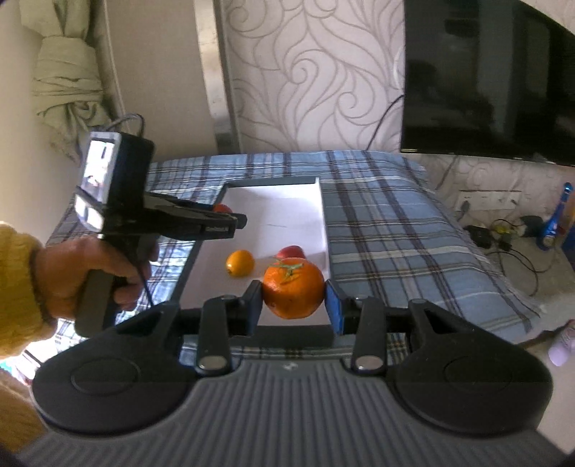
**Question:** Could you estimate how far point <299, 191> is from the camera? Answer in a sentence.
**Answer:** It's roughly 48.2cm from the lens.

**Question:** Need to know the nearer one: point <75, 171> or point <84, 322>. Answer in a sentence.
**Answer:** Pretty sure it's point <84, 322>.

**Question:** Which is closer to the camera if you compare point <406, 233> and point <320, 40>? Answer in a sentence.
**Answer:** It looks like point <406, 233> is nearer.

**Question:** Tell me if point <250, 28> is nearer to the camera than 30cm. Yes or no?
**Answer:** no

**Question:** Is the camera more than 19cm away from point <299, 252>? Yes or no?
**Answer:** yes

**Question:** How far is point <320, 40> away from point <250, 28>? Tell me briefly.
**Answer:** Just about 18.8cm.

